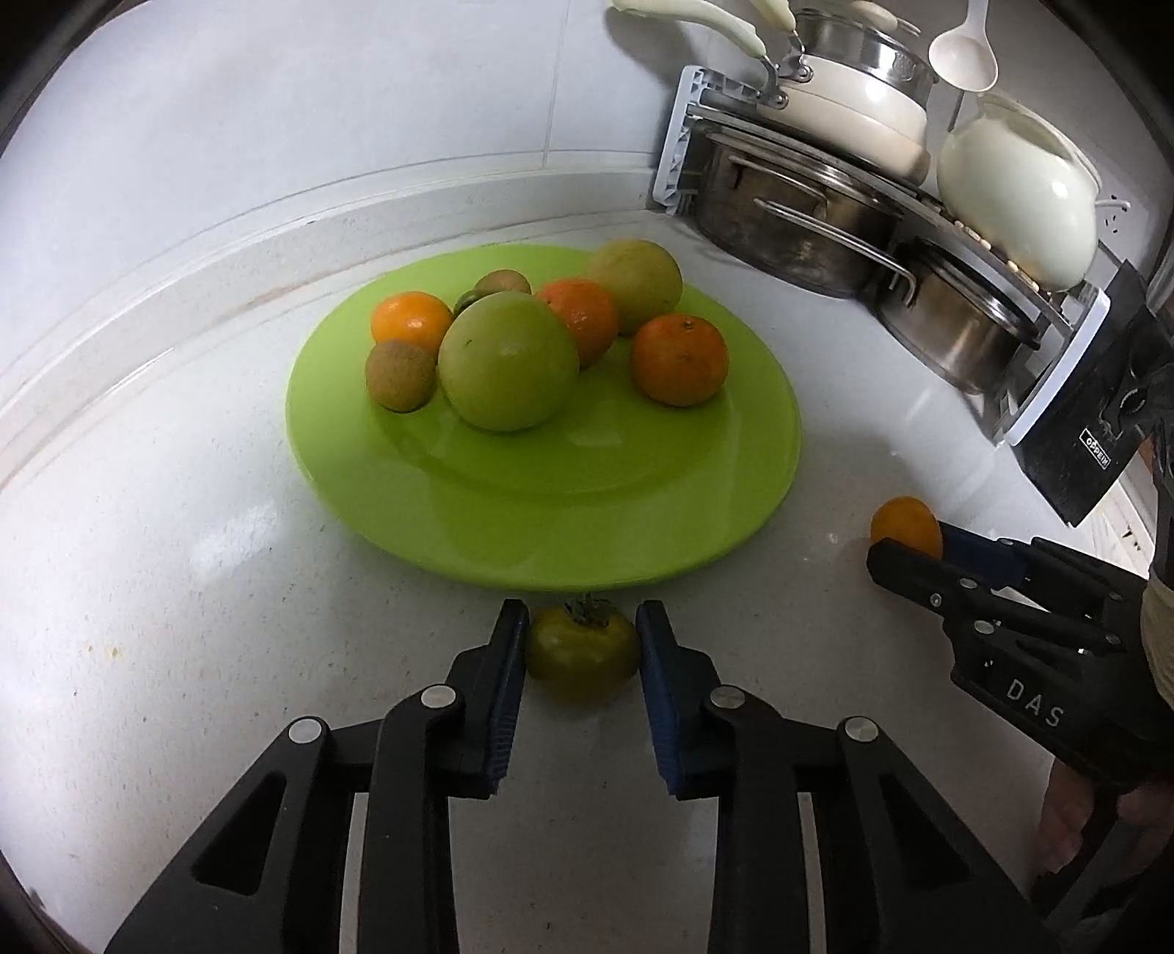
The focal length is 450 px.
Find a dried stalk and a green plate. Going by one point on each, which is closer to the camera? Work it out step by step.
Dried stalk: pixel (590, 613), depth ≈ 10.9 cm
Green plate: pixel (558, 514), depth ≈ 14.2 cm
Depths: 10.9 < 14.2
Answer: dried stalk
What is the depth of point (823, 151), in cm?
23.8
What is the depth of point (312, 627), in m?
0.118
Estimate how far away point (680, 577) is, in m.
0.148
